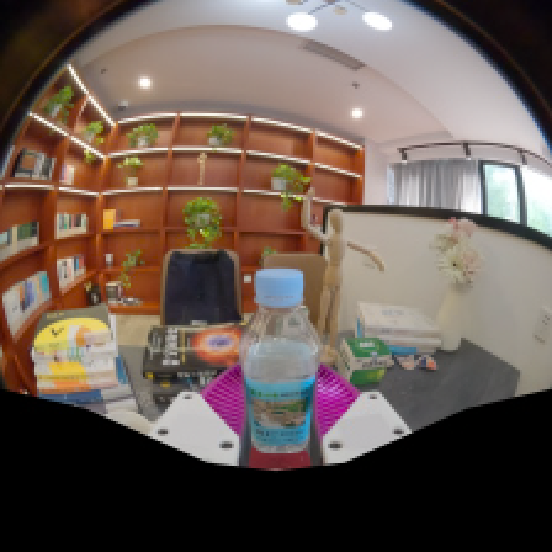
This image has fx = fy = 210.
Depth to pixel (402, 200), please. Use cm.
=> Depth: 259.6 cm.
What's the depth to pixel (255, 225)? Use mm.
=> 2433 mm, roughly.
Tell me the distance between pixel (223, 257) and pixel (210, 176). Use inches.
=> 64.0 in
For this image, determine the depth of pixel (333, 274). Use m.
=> Depth: 0.409 m.
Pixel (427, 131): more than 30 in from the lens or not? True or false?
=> True.
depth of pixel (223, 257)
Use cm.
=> Around 91.6 cm.
